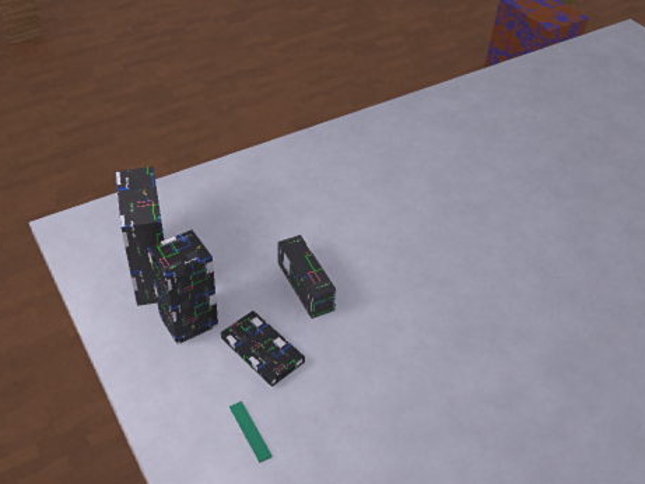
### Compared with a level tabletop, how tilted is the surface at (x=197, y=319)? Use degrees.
90°.

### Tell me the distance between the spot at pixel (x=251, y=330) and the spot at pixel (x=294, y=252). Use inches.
6.3 inches.

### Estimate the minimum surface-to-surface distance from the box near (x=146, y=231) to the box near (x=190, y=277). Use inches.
0.8 inches.

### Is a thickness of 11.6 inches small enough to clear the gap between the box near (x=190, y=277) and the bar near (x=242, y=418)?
No.

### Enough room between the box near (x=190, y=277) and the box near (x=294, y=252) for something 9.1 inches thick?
No.

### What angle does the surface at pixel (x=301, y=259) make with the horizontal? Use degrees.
0°.

